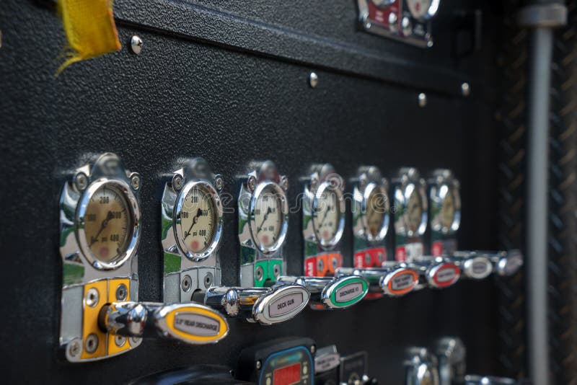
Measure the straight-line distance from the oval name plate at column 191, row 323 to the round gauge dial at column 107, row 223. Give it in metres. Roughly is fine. 0.12
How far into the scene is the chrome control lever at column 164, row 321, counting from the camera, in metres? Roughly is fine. 0.83
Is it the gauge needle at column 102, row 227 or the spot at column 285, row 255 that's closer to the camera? gauge needle at column 102, row 227
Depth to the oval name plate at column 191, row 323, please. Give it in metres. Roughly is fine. 0.84
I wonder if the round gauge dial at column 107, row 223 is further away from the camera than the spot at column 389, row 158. no
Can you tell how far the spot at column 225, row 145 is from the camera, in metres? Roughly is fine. 1.00
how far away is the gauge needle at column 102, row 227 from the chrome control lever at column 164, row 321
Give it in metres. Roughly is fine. 0.11
